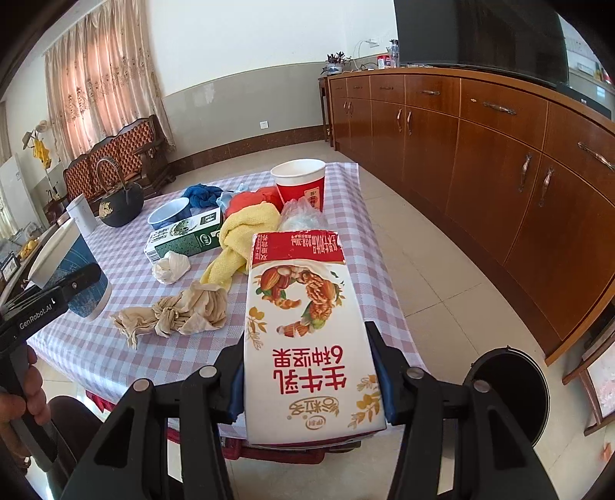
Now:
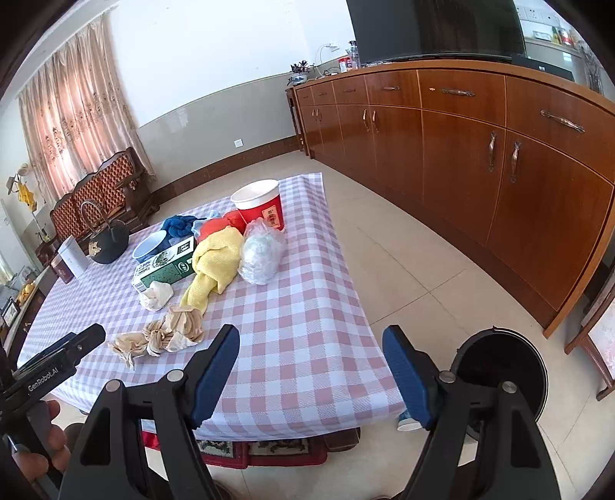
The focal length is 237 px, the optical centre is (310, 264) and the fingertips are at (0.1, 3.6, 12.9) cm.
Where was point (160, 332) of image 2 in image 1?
[174, 311]
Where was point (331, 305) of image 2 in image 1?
[376, 303]
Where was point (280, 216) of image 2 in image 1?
[321, 200]
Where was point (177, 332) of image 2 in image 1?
[195, 313]
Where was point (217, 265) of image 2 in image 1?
[249, 242]
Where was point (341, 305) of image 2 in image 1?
[384, 304]
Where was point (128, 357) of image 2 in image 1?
[131, 335]
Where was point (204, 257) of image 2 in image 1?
[235, 231]
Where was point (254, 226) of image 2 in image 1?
[296, 205]
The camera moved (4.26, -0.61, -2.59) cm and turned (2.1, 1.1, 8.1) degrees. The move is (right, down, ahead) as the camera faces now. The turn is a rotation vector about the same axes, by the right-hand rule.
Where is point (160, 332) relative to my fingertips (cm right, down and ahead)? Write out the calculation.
Same point in image 1: (174, 311)
Lens distortion: too large to triangulate
Estimated depth ≈ 22.7 cm
Right of the camera ≈ -17.5 cm
Down from the camera ≈ 7.9 cm
From the fingertips = (right, down, depth) - fingertips = (-17.5, 7.9, 22.7) - (0.1, 3.6, 12.9) = (-17.6, 4.3, 9.8) cm
Between the fingers? no
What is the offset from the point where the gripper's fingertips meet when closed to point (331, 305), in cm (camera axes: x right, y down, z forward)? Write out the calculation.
Same point in image 1: (376, 303)
Lens distortion: small
With the camera's turn undone = (376, 303) rotated by (-2.1, -1.1, -8.1) degrees = (377, 302)
Shift in x = 377 - 331 = 46 px
Pixels from centre = 377 - 310 = 67 px
Depth = (focal length · move right - pixels from centre · move ahead) / shift = (237 · 4.26 - 67 · (-2.59)) / 46 = (1009.62 - (-173.53)) / 46 = 1183.15 / 46 = 25.7 cm
Right of the camera = (x - centre x) · depth / focal length = (331 - 310) · 25.7 / 237 = 2.3 cm
Down from the camera = (y - centre y) · depth / focal length = (305 - 264) · 25.7 / 237 = 4.4 cm
From the fingertips = (right, down, depth) - fingertips = (2.3, 4.4, 25.7) - (0.1, 3.6, 12.9) = (2.2, 0.8, 12.8) cm
Between the fingers? no
